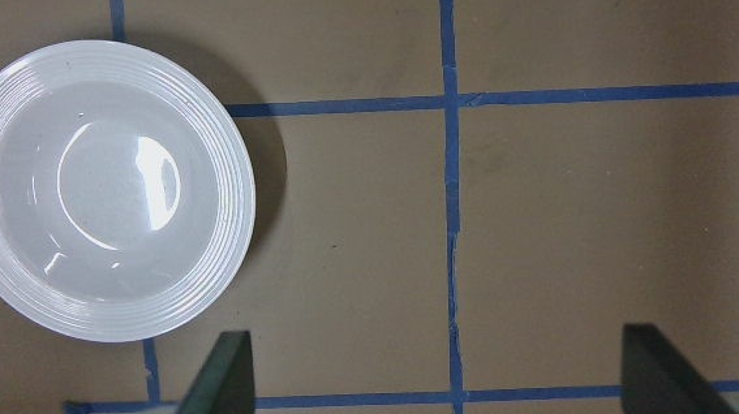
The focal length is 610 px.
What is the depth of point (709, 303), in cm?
47.5
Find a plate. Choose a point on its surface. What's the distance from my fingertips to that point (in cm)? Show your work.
Where the fingertips would meet: at (433, 340), depth ≈ 16.0 cm
Plate: at (230, 188), depth ≈ 43.8 cm
Ahead = object depth - fingertip depth = 43.8 - 16.0 = 27.8 cm
Right of the fingertips ≈ -12.6 cm
Down from the fingertips ≈ -1.0 cm
Distance = √(ahead² + right² + down²) = √(27.8² + (-12.6)² + (-1.0)²) = 30.5 cm
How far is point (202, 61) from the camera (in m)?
0.453
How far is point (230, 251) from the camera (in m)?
0.448
